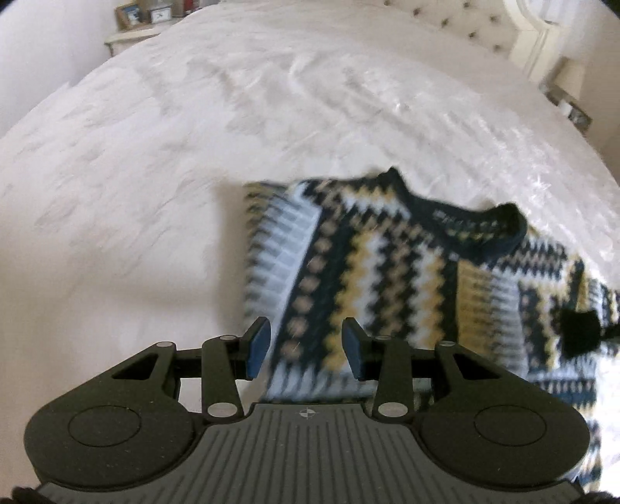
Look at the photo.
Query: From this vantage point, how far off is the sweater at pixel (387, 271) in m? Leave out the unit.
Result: 0.236
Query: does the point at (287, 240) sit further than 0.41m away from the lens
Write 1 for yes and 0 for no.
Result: 0
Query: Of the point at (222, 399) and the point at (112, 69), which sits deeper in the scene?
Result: point at (112, 69)
